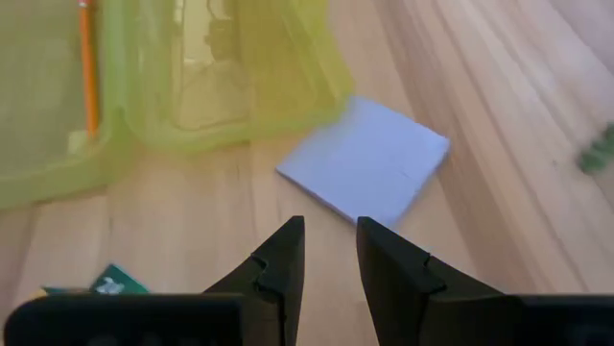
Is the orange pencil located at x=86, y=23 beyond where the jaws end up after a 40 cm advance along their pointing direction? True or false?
false

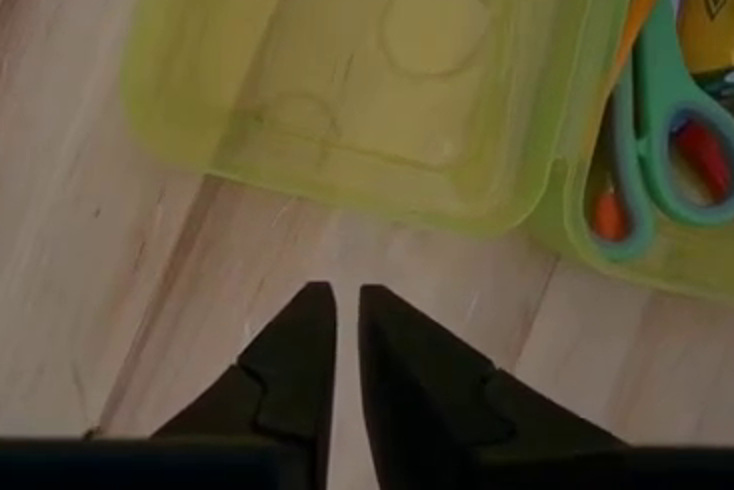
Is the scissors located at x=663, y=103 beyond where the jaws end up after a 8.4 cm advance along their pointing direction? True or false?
true

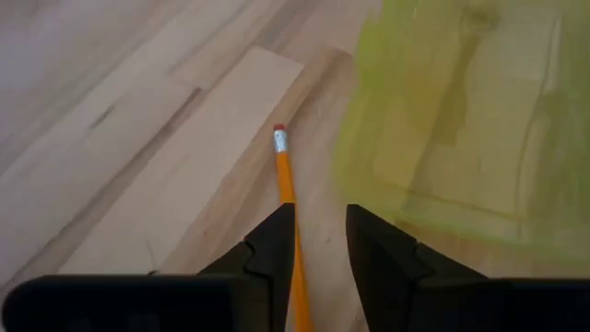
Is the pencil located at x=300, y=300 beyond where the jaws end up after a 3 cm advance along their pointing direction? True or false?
false

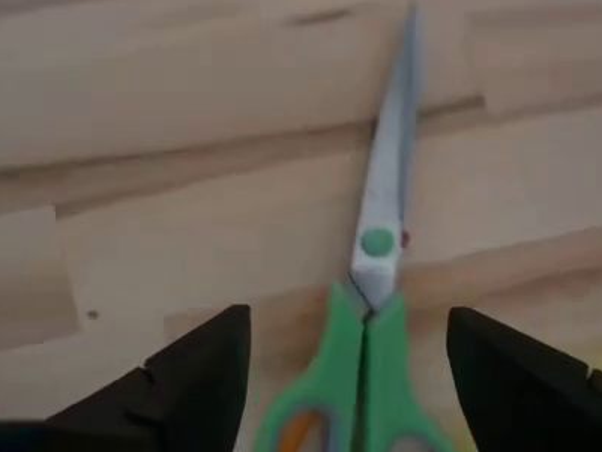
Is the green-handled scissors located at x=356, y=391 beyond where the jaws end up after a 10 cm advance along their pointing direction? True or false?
false

